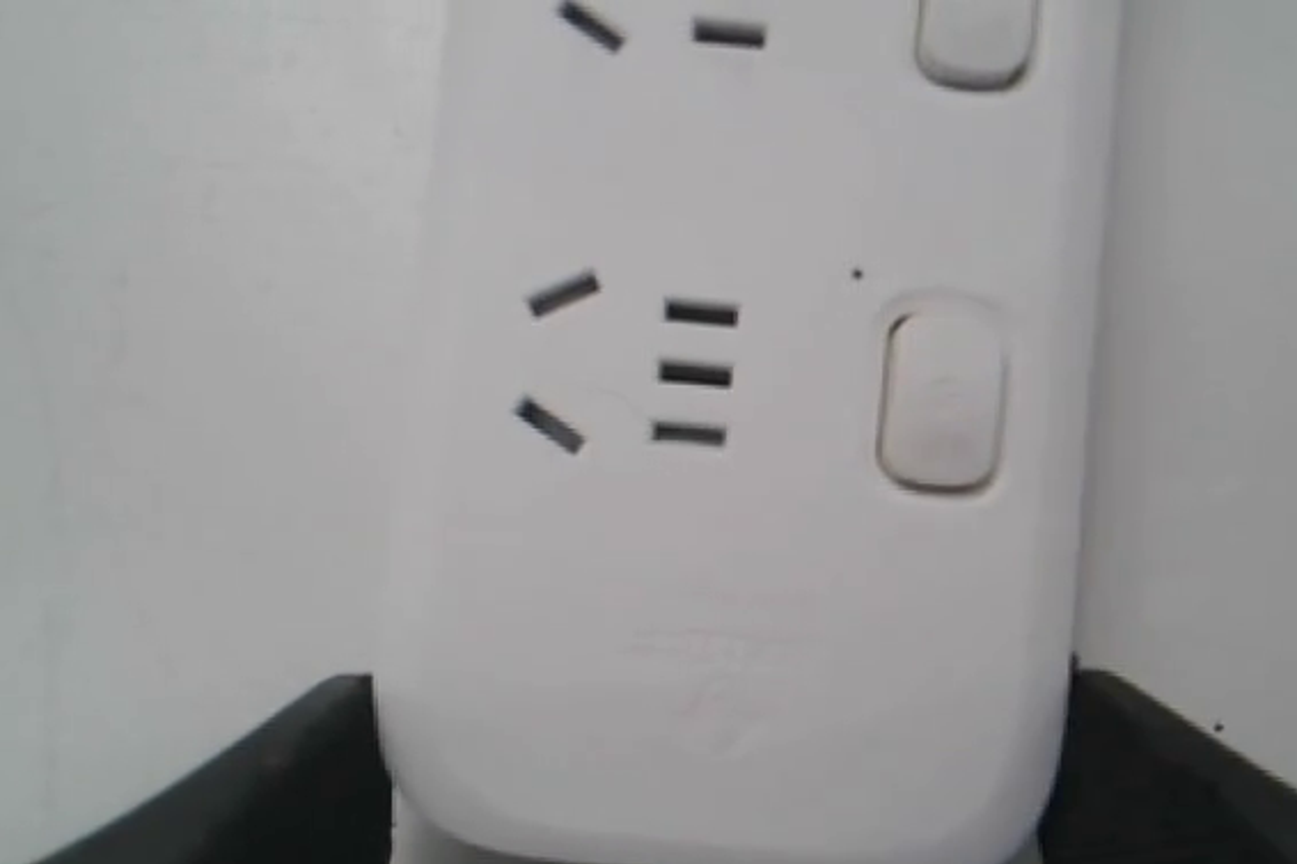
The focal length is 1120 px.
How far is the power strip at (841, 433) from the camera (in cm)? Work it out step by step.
Real span ≈ 6.6 cm
Edge pixels: (434, 402), (1085, 453)
Apparent span = √((1085 − 434)² + (453 − 402)²) = 653 px
Depth = focal length × real span / apparent span = 1120 × 6.6 / 653 = 11.3 cm
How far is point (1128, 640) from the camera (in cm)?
14.3
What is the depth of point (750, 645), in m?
0.109
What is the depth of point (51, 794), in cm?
13.9
